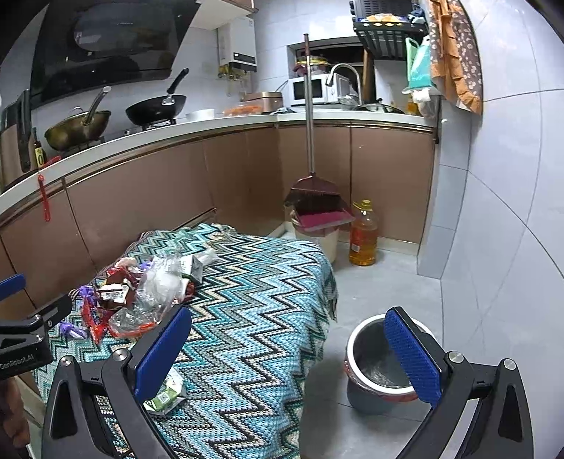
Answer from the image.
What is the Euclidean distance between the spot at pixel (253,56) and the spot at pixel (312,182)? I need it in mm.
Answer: 1375 mm
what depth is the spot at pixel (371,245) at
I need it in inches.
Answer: 45.1 in
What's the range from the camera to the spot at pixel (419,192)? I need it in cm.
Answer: 105.2 cm
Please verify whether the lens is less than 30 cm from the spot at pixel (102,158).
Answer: No
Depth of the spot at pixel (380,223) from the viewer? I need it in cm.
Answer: 124.9 cm
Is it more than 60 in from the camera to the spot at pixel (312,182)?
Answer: No
